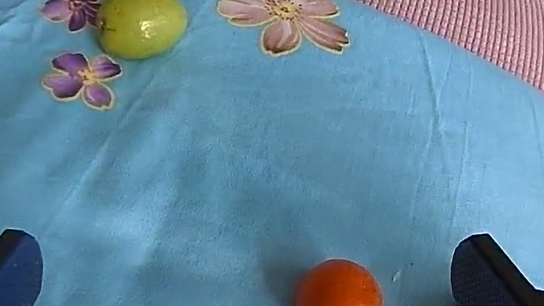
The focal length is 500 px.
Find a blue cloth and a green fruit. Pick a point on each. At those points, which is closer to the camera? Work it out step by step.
Blue cloth: at (154, 167), depth ≈ 22.3 cm
Green fruit: at (142, 23), depth ≈ 25.5 cm
Depths: 22.3 < 25.5
Closer to the camera: blue cloth
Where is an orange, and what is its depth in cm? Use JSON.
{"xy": [337, 301], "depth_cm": 17.3}
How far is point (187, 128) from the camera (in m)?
0.243
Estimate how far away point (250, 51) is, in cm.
29.2
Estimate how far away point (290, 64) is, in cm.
29.1
